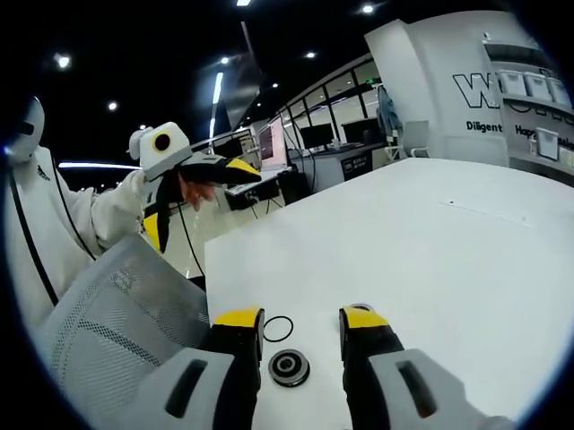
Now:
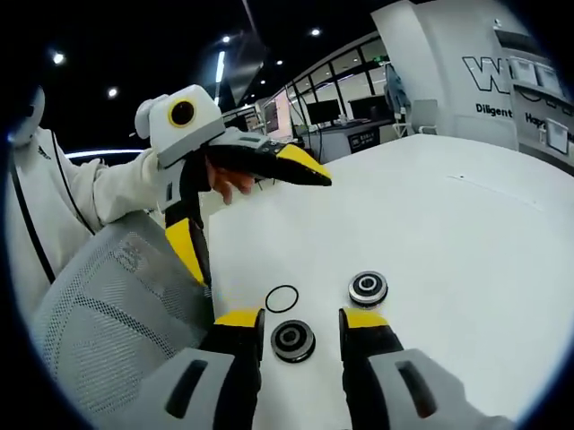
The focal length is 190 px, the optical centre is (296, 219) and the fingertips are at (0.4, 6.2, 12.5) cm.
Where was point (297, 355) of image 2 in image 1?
[293, 380]
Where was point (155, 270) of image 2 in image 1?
[151, 293]
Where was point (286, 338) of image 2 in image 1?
[283, 365]
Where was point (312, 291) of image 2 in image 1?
[305, 320]
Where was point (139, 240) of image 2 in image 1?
[138, 265]
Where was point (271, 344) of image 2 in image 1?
[268, 371]
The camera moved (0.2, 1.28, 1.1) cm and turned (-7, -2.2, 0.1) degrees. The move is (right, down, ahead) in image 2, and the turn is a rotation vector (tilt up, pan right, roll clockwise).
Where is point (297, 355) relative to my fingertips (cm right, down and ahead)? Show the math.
In image 1: (293, 380)
Lens distortion: too large to triangulate
Estimated depth ≈ 13.6 cm
Right of the camera ≈ 0.1 cm
Down from the camera ≈ 12.0 cm
From the fingertips = (right, down, depth) - fingertips = (0.1, 12.0, 13.6) - (0.4, 6.2, 12.5) = (-0.3, 5.8, 1.1) cm
Would closing now pinch that exact spot? no
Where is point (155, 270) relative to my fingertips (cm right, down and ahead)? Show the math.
In image 1: (151, 293)
Lens distortion: too large to triangulate
Estimated depth ≈ 21.1 cm
Right of the camera ≈ -20.4 cm
Down from the camera ≈ 7.3 cm
From the fingertips = (right, down, depth) - fingertips = (-20.4, 7.3, 21.1) - (0.4, 6.2, 12.5) = (-20.8, 1.1, 8.6) cm
Would closing now pinch that exact spot? no
